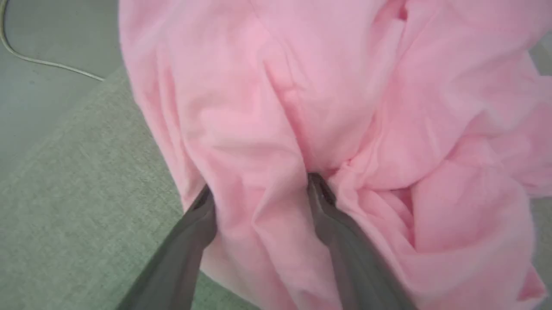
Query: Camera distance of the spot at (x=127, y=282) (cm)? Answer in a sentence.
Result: The distance between the lens and the spot at (x=127, y=282) is 10.6cm.
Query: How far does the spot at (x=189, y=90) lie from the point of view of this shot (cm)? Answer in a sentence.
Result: The distance from the camera to the spot at (x=189, y=90) is 9.5cm.
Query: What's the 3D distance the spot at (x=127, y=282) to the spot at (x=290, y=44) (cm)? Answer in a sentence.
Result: Going straight from the spot at (x=127, y=282) to the spot at (x=290, y=44) covers 14.1cm.
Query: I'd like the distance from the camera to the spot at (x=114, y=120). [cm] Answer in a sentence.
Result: Measured from the camera, the spot at (x=114, y=120) is 12.7cm away.
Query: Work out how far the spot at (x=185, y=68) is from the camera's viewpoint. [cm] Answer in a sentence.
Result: The image puts the spot at (x=185, y=68) at a depth of 9.5cm.
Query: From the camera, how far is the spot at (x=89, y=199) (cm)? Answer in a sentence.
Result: Measured from the camera, the spot at (x=89, y=199) is 11.4cm away.
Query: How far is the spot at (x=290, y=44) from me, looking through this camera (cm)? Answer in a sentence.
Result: In camera coordinates, the spot at (x=290, y=44) has a depth of 9.2cm.
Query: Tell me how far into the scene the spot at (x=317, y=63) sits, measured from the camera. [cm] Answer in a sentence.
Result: The z-distance from the camera to the spot at (x=317, y=63) is 8.9cm.
